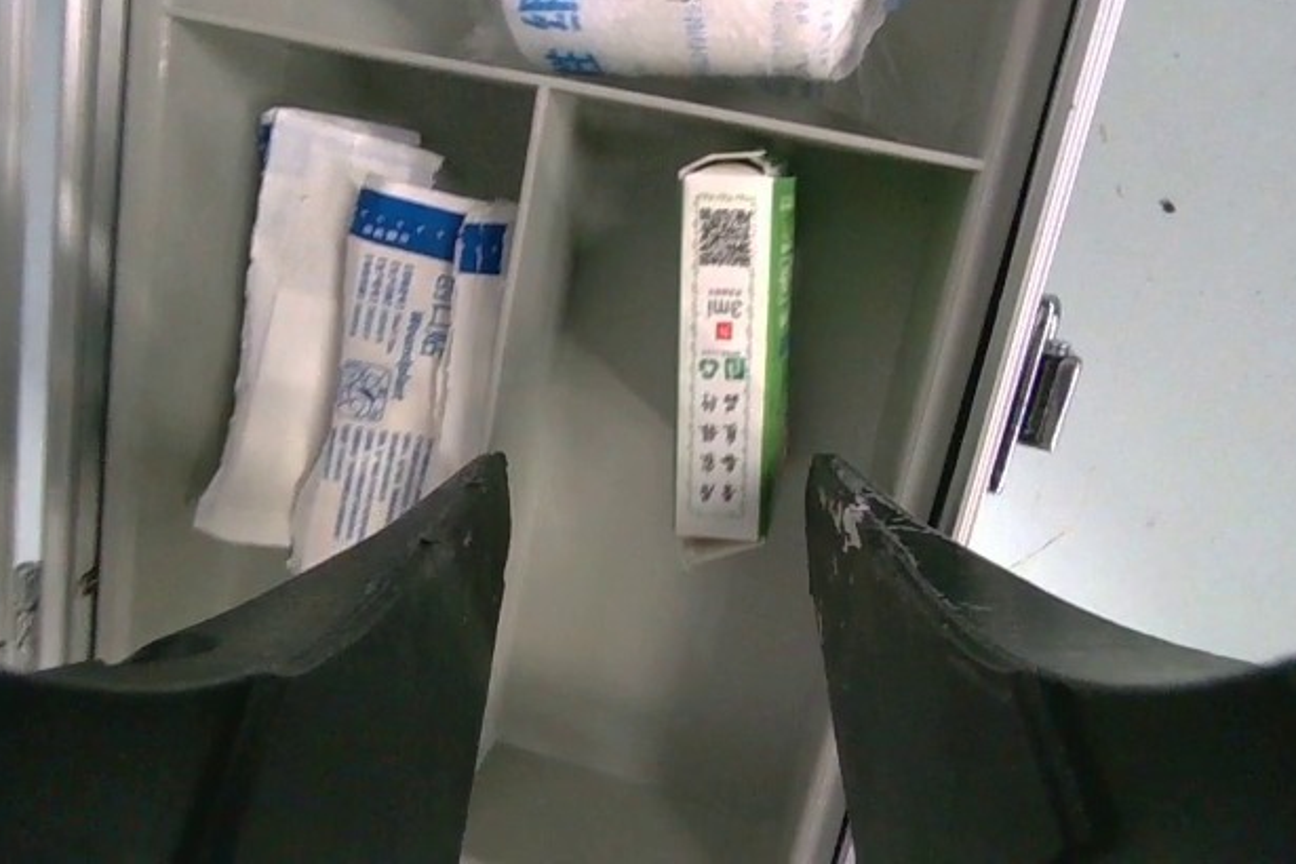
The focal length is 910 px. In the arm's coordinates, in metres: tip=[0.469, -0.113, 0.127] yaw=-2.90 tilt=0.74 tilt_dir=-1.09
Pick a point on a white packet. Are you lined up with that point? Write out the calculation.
White packet: pixel (363, 485)
Spot straight below the gripper: (681, 442)
Error right in the image ≈ -0.059 m
Error up in the image ≈ -0.008 m
Image right, in the arm's axes = (cos(yaw), sin(yaw)) = (cos(-2.90), sin(-2.90)) = (-0.971, -0.239)
Image up, in the arm's axes = (-sin(yaw), cos(yaw)) = (0.239, -0.971)
Move = error right × image right + error up × image up = -0.059 × (-0.971, -0.239) + (-0.008) × (0.239, -0.971) = (0.055, 0.022) m
Goal = tip + move = (0.469, -0.113) + (0.055, 0.022) = (0.524, -0.091) m
Distance to move = √(0.055² + 0.022²) = 0.059 m
Lined up (within 0.02 m)? 0.059 ≥ 0.02, so no
